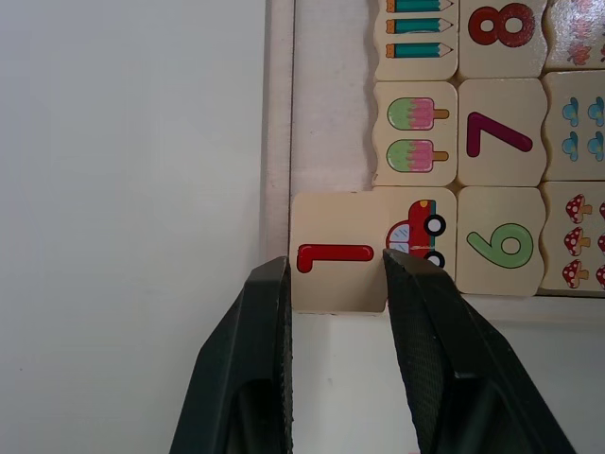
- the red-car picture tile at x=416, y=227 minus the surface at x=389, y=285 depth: 2.9 cm
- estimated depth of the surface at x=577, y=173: 12.1 cm
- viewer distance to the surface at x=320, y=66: 13.1 cm
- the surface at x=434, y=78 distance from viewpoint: 12.4 cm
